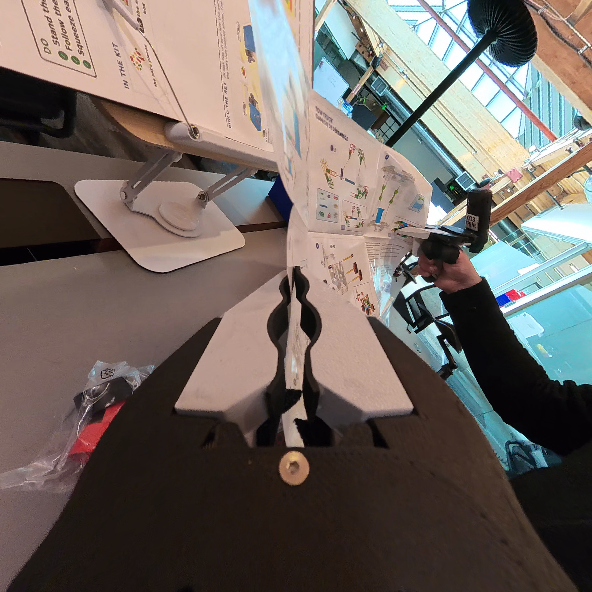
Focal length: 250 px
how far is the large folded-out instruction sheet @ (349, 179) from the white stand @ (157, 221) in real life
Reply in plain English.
The direct distance between the white stand @ (157, 221) and the large folded-out instruction sheet @ (349, 179) works out to 11.4 in.
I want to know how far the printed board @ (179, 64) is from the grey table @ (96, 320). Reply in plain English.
The real-world distance between the printed board @ (179, 64) and the grey table @ (96, 320) is approximately 10.2 in.
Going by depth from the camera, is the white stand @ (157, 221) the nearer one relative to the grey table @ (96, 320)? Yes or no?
no
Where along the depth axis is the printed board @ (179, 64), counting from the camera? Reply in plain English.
Looking through the camera, the printed board @ (179, 64) is about 9.0 in away.
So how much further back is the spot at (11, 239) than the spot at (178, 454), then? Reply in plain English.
The spot at (11, 239) is farther from the camera than the spot at (178, 454) by 7.6 in.
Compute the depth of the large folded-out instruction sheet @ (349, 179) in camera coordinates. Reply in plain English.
The large folded-out instruction sheet @ (349, 179) lies at roughly 12.8 in from the camera.
